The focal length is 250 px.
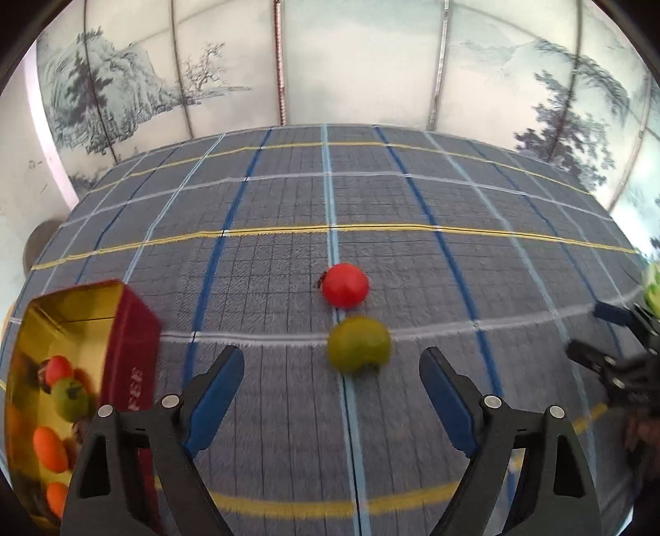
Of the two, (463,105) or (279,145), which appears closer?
(279,145)

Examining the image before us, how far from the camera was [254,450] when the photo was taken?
0.116 m

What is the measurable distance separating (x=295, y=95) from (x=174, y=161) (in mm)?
475

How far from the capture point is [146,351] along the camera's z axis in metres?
0.136

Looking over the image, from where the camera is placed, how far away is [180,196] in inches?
11.04

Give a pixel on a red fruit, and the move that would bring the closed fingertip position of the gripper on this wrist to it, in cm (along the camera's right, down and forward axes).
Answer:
(345, 285), offset (0.9, -3.0, 3.2)

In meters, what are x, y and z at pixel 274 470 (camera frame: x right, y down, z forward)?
(-0.032, 0.107, 0.109)

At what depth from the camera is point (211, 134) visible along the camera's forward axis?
0.816 meters

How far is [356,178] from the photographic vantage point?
0.294 meters

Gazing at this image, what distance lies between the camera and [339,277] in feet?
0.539

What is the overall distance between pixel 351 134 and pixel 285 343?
1.288ft

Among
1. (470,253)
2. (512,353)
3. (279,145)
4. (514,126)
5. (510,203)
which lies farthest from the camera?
(514,126)

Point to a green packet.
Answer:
(654,289)

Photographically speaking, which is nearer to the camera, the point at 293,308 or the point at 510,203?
the point at 293,308

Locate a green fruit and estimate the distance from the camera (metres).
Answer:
(359, 344), 0.129 metres

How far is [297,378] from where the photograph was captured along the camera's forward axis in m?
0.146

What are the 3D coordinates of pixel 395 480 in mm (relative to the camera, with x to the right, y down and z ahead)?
(36, 113, 105)

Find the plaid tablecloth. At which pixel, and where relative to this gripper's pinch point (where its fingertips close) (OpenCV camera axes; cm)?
[413,198], offset (9.4, -12.7, 13.9)

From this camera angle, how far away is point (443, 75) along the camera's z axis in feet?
1.791

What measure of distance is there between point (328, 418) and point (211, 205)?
0.250 m

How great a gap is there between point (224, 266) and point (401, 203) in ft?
0.628
